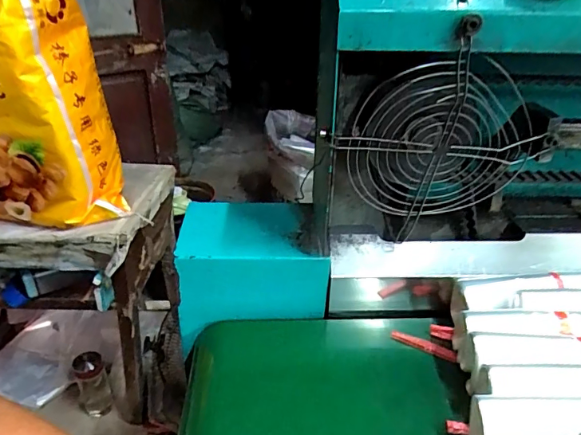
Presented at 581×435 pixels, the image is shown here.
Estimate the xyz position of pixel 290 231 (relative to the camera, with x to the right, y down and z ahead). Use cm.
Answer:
(0.1, 1.6, 53.6)

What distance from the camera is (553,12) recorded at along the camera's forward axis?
37.3 centimetres

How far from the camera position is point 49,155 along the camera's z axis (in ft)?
2.74

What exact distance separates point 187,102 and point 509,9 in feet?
8.71

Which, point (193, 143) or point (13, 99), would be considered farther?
point (193, 143)

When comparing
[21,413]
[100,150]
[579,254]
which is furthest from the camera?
[100,150]

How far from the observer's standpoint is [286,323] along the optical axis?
0.53 meters

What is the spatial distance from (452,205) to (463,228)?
0.09 meters

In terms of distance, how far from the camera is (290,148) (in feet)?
6.34

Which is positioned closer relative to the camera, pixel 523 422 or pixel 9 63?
pixel 523 422

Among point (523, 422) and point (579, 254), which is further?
point (579, 254)

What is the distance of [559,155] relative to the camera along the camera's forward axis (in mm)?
553

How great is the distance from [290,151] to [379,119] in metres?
1.52

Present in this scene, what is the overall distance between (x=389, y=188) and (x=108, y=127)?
69.8cm

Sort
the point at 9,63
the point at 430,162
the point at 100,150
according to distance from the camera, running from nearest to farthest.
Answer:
the point at 430,162
the point at 9,63
the point at 100,150

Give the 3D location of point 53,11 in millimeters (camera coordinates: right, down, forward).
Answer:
(-396, -344, 768)

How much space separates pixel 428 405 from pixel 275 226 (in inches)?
9.85

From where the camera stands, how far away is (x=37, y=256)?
0.91 metres

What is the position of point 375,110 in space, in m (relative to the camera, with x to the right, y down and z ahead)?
(0.075, -0.095, 0.404)

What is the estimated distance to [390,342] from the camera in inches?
19.46

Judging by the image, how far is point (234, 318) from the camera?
53.2cm

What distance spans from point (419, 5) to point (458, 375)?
1.135 ft

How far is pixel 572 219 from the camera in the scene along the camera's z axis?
1.820 feet
